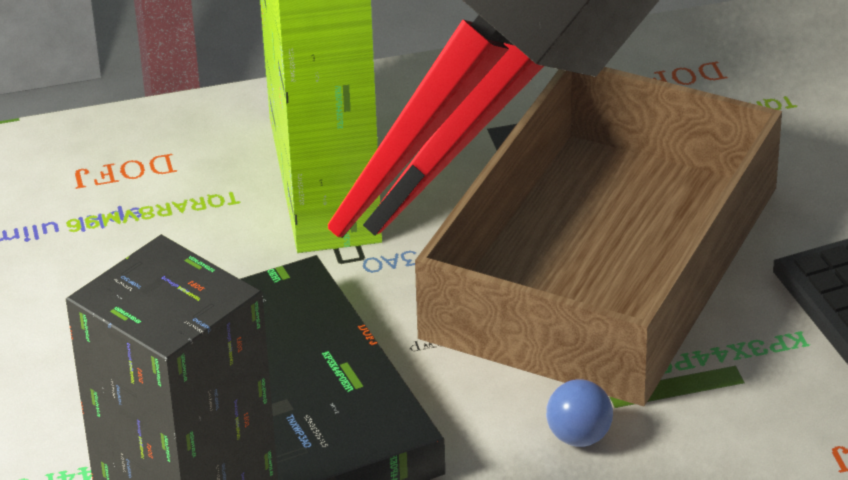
1. Report the depth value at the bin at 599,230.
1) 0.6 m
2) 1.7 m
3) 1.0 m
4) 0.3 m
2
2. Verify: pixel 737,58 has smaller depth from the camera than the ball at 579,413.
1) No
2) Yes
1
3. Is pixel 499,77 nearer to the camera than pixel 567,441, or the other way round?
1) pixel 499,77
2) pixel 567,441
1
4. the depth at pixel 671,109?
1) 1.7 m
2) 1.0 m
3) 0.5 m
1
5. Depth reading at pixel 713,85?
1) 1.8 m
2) 11.2 m
3) 6.1 m
4) 3.3 m
1
6. From where this photo was taken, how far away is pixel 433,330?
1) 3.0 m
2) 1.6 m
2
7. Is pixel 357,380 at less than 0.67 m from the camera?
1) No
2) Yes
1
8. How far would I have to move to get from the ball at 579,413 to the bin at 599,230 in a straight line? A rough figure will do.
0.2 m.
